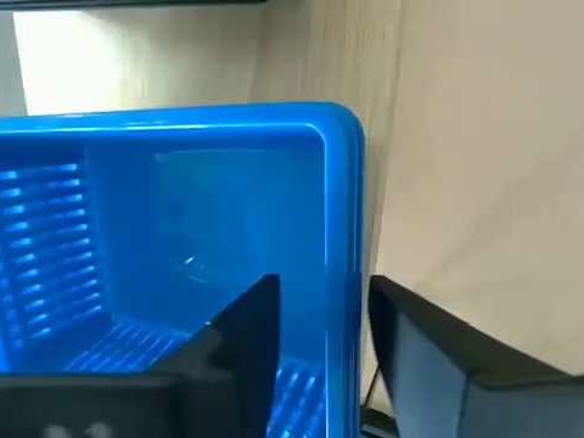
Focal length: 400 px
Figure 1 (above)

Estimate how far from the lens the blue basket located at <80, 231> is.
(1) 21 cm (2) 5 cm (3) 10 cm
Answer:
(1)
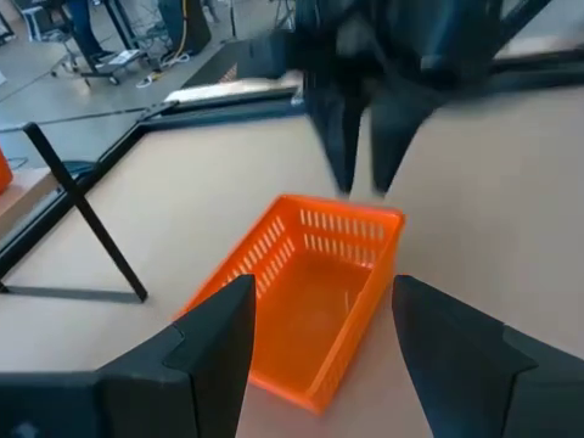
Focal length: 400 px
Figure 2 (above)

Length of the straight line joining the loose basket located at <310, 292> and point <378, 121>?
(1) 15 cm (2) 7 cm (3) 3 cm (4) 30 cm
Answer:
(1)
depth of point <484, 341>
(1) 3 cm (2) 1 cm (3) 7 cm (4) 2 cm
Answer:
(3)
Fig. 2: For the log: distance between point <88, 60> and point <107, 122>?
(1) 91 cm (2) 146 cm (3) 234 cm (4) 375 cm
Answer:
(2)
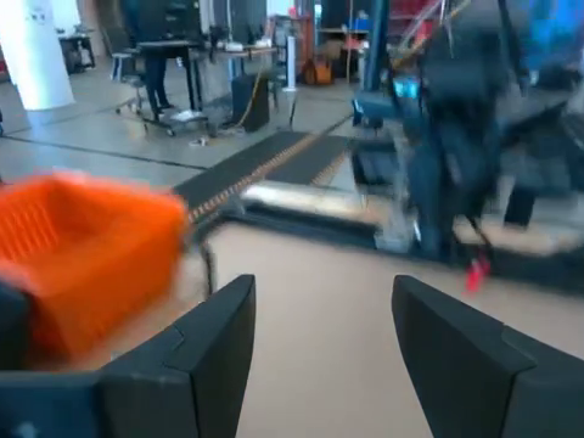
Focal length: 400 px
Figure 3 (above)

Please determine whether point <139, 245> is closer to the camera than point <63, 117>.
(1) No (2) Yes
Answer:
(2)
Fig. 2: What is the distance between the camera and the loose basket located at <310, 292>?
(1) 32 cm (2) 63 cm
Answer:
(1)
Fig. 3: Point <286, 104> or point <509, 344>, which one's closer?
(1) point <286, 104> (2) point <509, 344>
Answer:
(2)
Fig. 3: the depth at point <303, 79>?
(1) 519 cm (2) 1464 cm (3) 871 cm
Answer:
(1)
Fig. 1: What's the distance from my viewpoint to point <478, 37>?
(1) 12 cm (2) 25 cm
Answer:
(2)
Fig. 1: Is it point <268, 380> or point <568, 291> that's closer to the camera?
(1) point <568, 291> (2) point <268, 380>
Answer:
(2)
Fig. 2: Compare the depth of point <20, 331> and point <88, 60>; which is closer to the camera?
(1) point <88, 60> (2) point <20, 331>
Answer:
(2)
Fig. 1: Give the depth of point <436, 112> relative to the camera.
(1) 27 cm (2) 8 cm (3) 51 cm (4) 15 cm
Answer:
(1)
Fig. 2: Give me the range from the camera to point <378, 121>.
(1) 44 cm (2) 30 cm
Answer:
(2)
